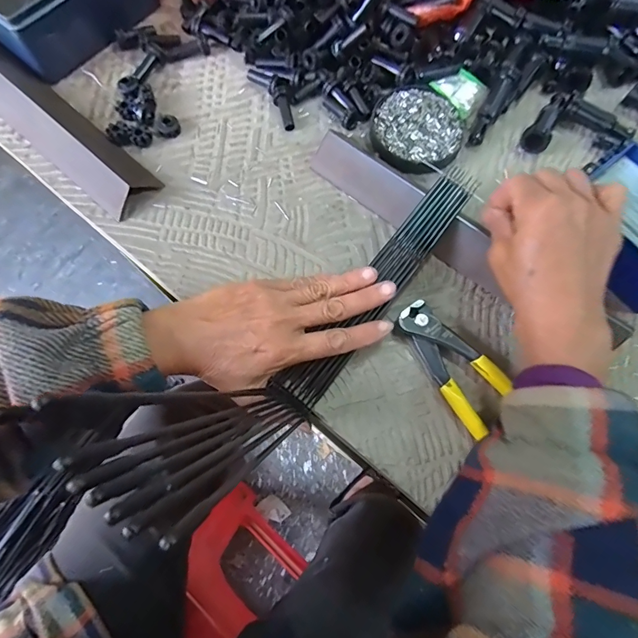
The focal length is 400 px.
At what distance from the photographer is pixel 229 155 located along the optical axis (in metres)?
0.364

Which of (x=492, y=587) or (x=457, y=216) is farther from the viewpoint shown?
(x=457, y=216)

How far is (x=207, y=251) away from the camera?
334 millimetres

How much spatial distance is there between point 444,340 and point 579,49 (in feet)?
1.032

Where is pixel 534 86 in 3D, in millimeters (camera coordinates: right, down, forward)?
(214, -231, 402)

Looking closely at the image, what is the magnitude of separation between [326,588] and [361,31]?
568mm

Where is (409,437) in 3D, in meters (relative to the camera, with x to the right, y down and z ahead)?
(0.066, 0.085, 0.292)

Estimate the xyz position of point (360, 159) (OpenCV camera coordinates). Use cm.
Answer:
(3.5, -13.5, 34.4)

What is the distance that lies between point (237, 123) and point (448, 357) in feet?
0.927

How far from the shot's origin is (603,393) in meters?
0.228

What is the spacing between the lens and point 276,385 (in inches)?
11.78

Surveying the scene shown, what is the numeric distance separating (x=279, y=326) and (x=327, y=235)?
0.334 ft

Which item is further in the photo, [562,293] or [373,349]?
[373,349]

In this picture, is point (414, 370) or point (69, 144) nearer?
point (414, 370)

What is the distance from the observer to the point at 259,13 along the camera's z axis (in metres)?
0.377

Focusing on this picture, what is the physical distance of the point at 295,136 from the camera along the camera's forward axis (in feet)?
1.226

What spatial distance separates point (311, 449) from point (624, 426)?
88.4 cm

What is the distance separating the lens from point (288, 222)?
0.345 meters

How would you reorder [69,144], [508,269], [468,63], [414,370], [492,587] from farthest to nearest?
[468,63]
[69,144]
[414,370]
[508,269]
[492,587]

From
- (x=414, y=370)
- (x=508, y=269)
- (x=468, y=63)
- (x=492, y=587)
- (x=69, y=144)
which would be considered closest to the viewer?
(x=492, y=587)

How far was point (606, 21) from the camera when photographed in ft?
1.302

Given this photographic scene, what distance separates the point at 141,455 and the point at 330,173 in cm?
40.0

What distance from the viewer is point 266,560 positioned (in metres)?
0.965
